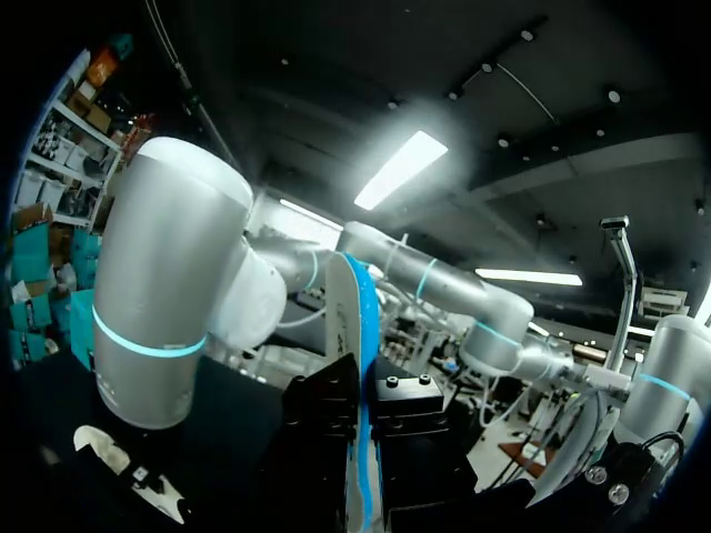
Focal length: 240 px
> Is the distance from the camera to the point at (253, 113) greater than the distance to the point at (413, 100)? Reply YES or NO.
YES.
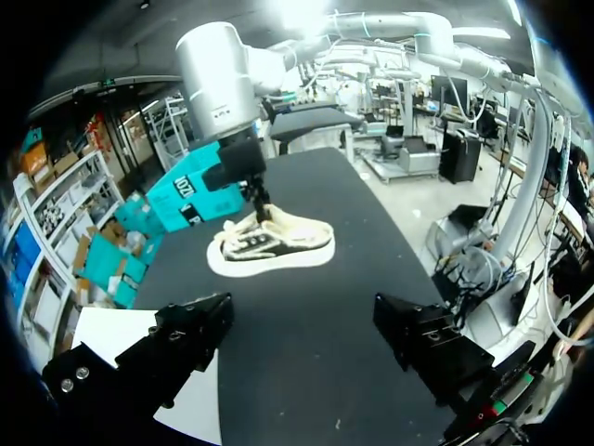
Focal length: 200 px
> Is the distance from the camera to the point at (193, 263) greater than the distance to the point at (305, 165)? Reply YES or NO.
NO.
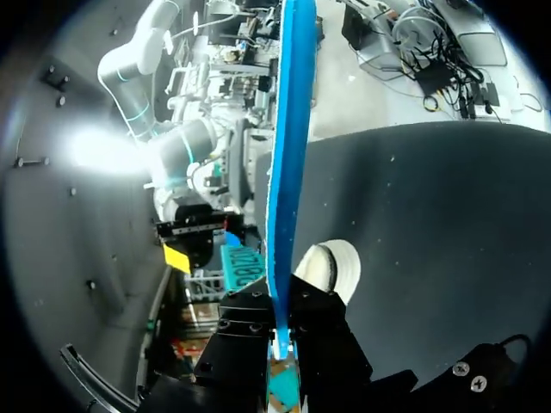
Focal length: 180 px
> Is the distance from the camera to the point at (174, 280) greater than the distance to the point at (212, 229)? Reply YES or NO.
YES.
